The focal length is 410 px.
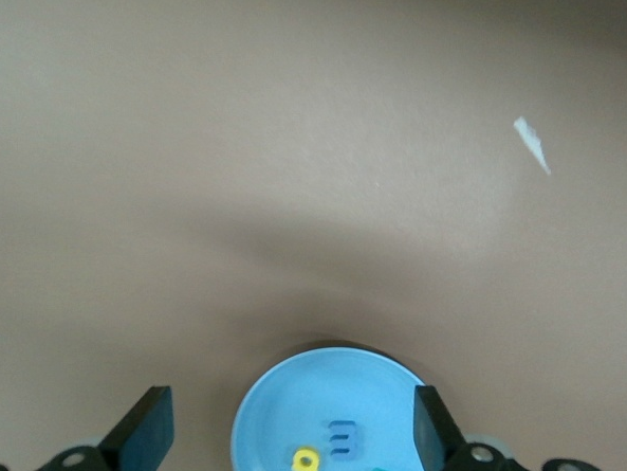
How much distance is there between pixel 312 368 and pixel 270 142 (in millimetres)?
204

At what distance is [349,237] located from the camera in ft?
1.177

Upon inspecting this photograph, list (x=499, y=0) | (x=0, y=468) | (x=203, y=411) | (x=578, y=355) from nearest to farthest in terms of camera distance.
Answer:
(x=0, y=468) < (x=499, y=0) < (x=578, y=355) < (x=203, y=411)

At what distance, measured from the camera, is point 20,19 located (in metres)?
0.364

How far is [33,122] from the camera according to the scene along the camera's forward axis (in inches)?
14.70

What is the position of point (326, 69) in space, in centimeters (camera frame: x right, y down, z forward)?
(1.1, -13.9, 34.4)

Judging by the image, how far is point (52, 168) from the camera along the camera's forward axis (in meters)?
0.377

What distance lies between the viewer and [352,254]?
36.0 cm

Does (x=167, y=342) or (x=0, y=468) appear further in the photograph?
(x=167, y=342)

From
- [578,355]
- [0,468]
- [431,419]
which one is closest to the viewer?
[0,468]

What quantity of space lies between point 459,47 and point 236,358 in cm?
33.3

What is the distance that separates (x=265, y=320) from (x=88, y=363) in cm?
18.2

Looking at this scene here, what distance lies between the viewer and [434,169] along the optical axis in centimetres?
34.5

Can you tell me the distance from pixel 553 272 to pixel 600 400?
12.4 centimetres

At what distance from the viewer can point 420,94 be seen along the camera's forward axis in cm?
33.9

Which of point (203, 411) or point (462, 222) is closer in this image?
point (462, 222)

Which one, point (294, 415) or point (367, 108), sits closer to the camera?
point (367, 108)

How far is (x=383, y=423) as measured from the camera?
36.9cm

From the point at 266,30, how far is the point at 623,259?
35.8 cm

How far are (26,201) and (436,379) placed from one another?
41.1 cm

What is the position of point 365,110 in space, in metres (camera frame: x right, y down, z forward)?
(0.044, -0.105, 0.345)

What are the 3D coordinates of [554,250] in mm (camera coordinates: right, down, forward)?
(205, 13, 343)

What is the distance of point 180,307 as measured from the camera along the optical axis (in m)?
0.381
